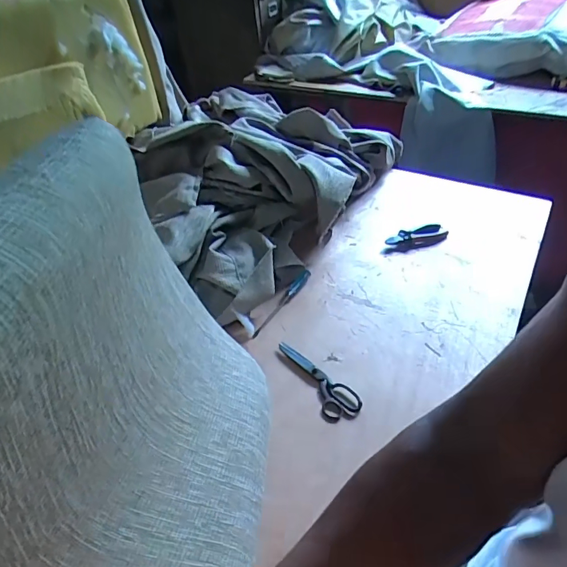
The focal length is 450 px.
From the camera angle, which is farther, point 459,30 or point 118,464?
point 459,30

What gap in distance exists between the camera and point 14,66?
1124 mm

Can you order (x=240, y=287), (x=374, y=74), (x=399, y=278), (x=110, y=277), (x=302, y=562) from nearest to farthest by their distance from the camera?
(x=302, y=562) → (x=110, y=277) → (x=240, y=287) → (x=399, y=278) → (x=374, y=74)

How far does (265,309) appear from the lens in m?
0.896

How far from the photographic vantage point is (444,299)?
3.042ft

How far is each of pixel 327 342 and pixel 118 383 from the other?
0.463m

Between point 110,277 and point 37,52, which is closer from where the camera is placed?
point 110,277

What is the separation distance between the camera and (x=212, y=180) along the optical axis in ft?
3.327

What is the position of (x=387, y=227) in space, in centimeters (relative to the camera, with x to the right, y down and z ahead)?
(25.1, -13.6, 109.2)

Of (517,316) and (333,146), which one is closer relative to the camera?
(517,316)

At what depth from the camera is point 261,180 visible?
101.6 cm

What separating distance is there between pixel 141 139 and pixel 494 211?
88.8cm

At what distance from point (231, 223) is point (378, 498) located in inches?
29.13

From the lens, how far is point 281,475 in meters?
0.638

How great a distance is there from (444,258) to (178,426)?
28.81 inches

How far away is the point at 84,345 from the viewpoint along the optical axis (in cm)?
39.0

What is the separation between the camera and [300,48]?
75.04 inches

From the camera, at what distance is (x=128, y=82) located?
114.7cm

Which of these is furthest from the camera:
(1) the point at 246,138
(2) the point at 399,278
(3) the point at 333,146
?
(3) the point at 333,146

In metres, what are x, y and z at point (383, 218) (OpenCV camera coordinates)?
(0.251, -0.162, 1.130)

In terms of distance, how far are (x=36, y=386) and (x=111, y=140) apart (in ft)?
0.850

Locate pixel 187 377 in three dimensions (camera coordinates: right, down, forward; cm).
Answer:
(-12.1, 11.8, 56.7)

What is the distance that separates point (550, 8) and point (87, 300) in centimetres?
207.0
